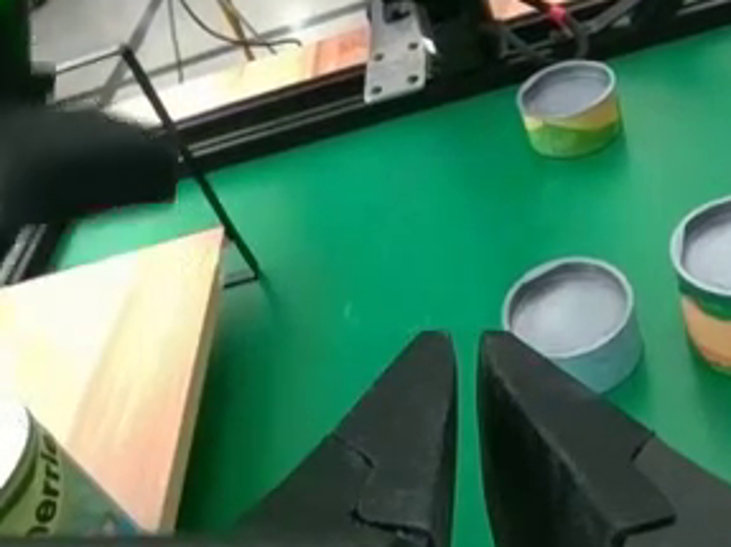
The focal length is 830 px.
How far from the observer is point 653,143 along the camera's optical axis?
519 mm

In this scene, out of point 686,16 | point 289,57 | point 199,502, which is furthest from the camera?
point 289,57

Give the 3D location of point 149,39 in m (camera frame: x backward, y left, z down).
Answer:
(-3.484, 0.921, -1.000)

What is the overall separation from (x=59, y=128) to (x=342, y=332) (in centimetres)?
27.3

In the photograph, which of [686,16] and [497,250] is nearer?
[497,250]

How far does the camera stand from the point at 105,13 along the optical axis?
3.916 m

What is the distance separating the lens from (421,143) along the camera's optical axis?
0.612 m

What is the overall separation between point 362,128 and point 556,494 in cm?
60.2

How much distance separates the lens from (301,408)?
1.530ft

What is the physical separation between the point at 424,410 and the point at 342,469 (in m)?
0.014

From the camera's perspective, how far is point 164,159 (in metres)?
0.253

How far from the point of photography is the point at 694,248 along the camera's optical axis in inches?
14.84

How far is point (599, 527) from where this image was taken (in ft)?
0.199

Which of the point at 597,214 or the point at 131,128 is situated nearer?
the point at 131,128

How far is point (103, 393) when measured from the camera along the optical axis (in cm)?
46.2

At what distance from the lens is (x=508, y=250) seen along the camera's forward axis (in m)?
0.497

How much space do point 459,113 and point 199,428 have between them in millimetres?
303

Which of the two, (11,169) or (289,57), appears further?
(289,57)

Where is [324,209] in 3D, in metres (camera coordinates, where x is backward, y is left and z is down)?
(-0.593, 0.029, -0.046)

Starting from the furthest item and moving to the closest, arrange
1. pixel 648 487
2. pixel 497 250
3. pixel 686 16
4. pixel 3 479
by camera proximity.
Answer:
pixel 686 16
pixel 497 250
pixel 3 479
pixel 648 487

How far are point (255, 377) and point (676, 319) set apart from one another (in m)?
0.240

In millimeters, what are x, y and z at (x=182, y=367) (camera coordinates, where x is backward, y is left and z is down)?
(-453, 99, 50)
